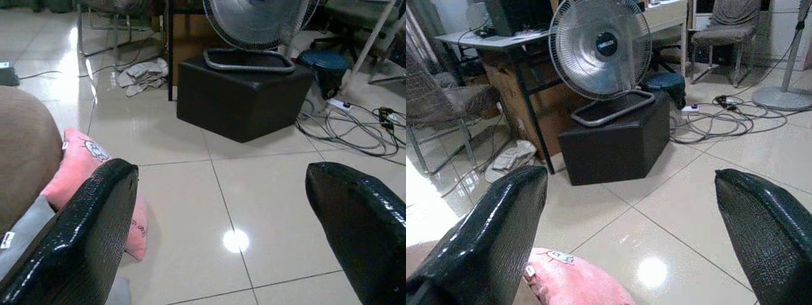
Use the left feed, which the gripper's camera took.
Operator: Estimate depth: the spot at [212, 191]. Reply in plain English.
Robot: Estimated at 38 inches.
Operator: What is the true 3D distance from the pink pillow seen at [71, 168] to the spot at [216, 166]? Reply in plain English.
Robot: 23 inches
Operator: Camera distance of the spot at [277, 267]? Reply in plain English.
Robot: Around 31 inches.
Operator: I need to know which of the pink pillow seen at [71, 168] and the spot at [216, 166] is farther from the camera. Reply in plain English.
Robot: The spot at [216, 166] is farther.
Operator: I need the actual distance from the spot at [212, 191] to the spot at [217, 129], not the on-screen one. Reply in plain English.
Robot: approx 14 inches
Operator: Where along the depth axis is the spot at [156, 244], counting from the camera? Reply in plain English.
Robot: It's about 32 inches away.
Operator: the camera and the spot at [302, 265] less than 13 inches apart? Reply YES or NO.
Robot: NO
